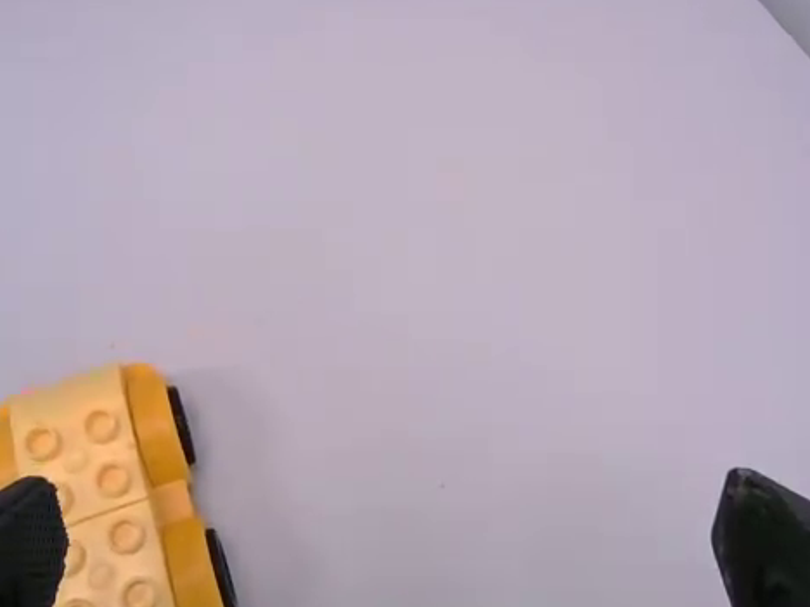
Distance-wise, which is closer to the fingertips: the black wheel at (175, 395) or the yellow car?
The yellow car
